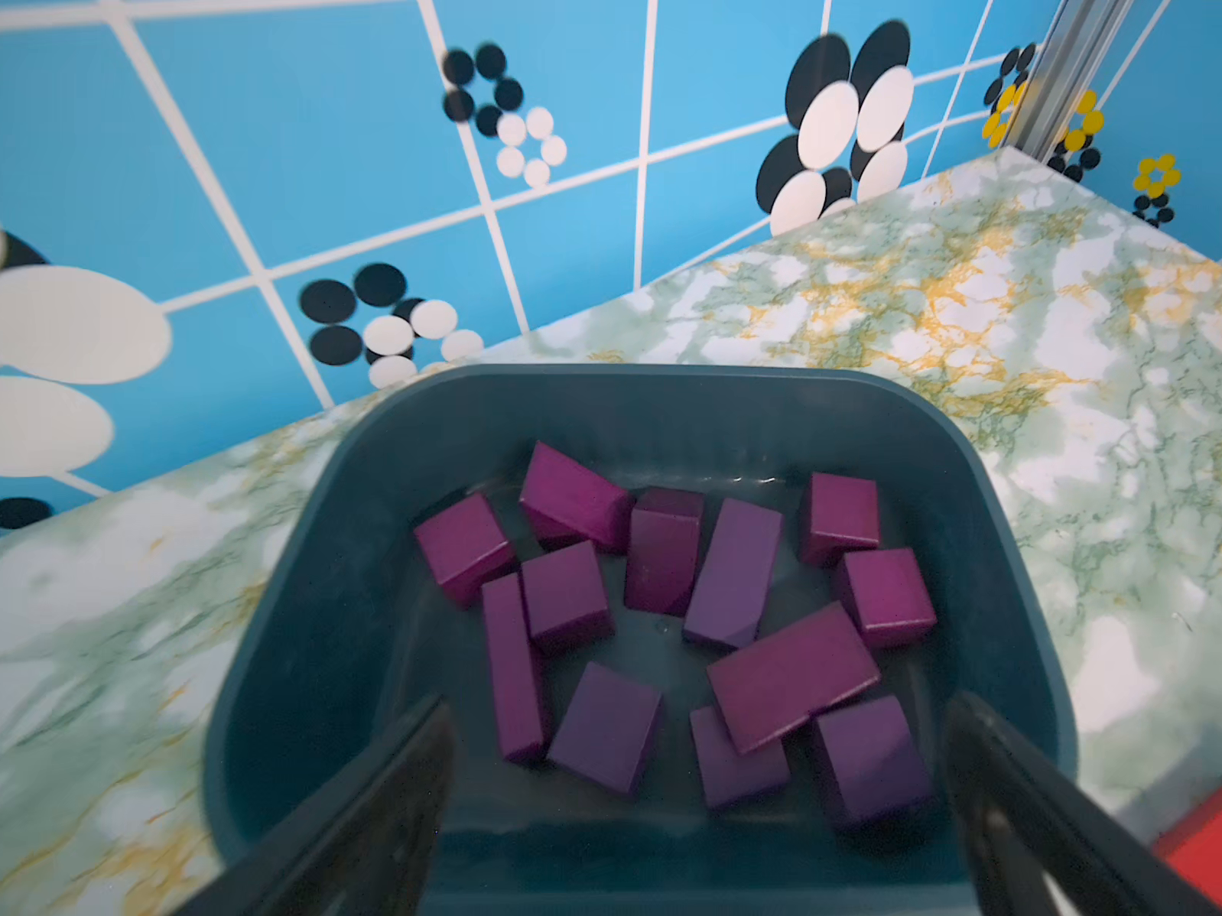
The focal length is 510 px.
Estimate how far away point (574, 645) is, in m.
0.21
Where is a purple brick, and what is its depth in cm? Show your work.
Location: (610, 724)
Edge pixels: (567, 710), (652, 748)
Size in pixels = √((652 - 567)² + (748 - 710)²) = 93 px
Physical size ≈ 3.1 cm
Depth = focal length · physical size / size in pixels = 510 · 3.1 / 93 = 17.0 cm
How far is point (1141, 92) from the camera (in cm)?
43.7
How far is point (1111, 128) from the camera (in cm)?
46.3
